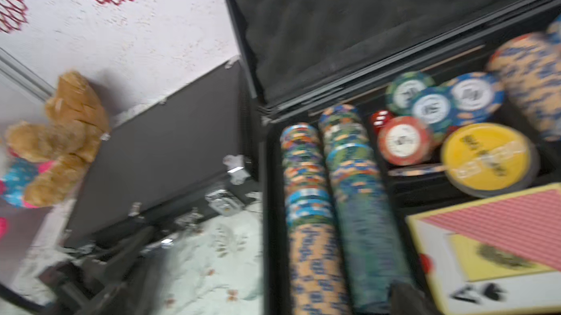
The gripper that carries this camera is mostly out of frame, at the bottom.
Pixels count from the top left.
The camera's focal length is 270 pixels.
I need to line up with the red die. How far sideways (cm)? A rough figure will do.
11 cm to the right

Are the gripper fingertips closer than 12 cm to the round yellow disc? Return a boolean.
false

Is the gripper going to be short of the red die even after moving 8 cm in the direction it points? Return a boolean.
true

